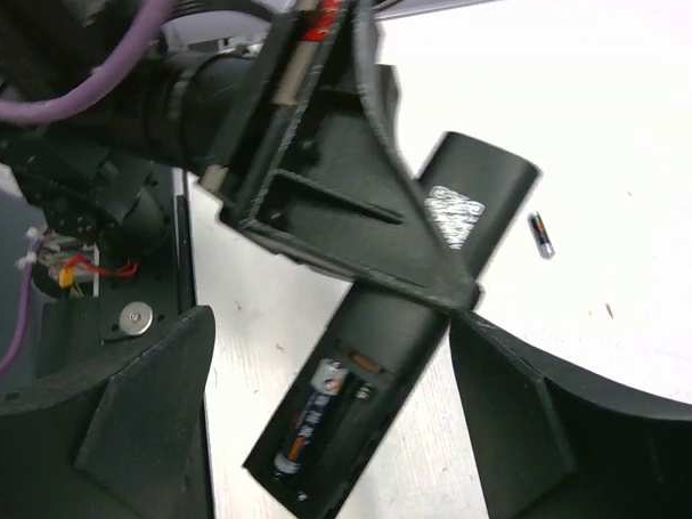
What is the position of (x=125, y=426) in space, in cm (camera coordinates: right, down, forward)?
(-4.4, 3.3, 8.8)

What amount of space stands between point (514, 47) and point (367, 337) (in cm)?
47.8

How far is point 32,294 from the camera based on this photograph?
402 millimetres

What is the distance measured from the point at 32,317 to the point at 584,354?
47.6 centimetres

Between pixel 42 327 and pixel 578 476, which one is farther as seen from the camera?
pixel 42 327

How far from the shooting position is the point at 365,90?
0.534 ft

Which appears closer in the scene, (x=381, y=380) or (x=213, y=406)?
(x=381, y=380)

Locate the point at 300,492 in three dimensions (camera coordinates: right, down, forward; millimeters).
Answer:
(-16, 81, 154)

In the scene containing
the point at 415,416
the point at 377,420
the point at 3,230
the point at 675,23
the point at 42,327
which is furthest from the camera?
the point at 675,23

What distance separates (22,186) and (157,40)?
16.2cm

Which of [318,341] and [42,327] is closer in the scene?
[318,341]

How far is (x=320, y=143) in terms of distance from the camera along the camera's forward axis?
174 mm

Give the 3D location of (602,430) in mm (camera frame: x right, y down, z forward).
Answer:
(38, 25, 66)

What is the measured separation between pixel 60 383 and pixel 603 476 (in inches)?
3.66

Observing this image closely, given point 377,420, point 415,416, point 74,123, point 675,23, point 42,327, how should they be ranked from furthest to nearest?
point 675,23 → point 42,327 → point 415,416 → point 74,123 → point 377,420

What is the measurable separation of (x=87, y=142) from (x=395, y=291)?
0.612ft

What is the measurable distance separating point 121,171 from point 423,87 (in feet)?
1.075

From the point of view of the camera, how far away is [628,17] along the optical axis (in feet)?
1.714

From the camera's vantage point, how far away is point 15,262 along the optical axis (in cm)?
41.6

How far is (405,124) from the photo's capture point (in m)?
0.469

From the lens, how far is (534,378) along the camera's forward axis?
0.088 meters

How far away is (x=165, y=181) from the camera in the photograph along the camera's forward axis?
437mm

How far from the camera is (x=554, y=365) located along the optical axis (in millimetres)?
95
